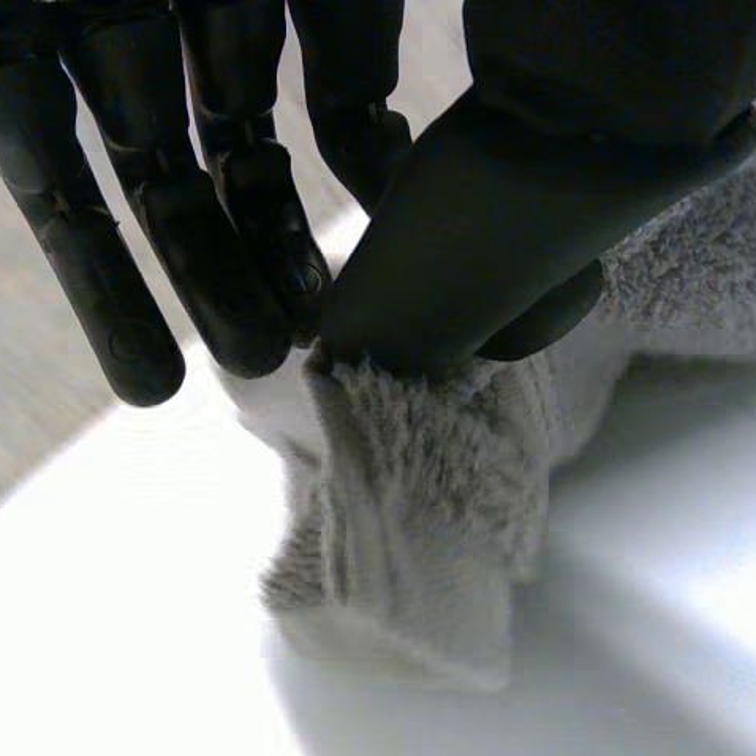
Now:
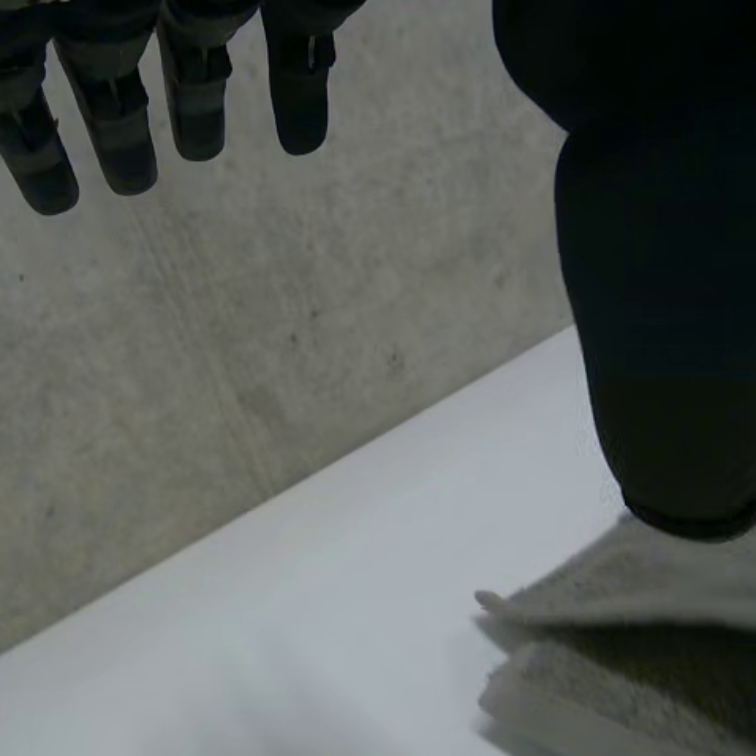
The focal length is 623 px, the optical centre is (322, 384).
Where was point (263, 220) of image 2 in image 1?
out of view
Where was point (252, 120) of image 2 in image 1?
out of view
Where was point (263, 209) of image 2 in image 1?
out of view
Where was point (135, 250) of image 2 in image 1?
out of view
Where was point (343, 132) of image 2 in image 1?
out of view
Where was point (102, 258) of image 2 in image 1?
out of view
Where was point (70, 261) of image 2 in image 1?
out of view
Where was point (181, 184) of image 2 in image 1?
out of view
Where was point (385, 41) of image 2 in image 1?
out of view
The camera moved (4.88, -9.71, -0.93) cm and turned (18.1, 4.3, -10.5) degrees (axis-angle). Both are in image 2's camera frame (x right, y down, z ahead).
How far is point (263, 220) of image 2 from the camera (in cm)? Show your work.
Same point in image 1: out of view, so can't triangulate
Depth ≈ 70.1 cm
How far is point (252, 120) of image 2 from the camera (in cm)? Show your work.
Same point in image 1: out of view, so can't triangulate
Depth ≈ 69.6 cm
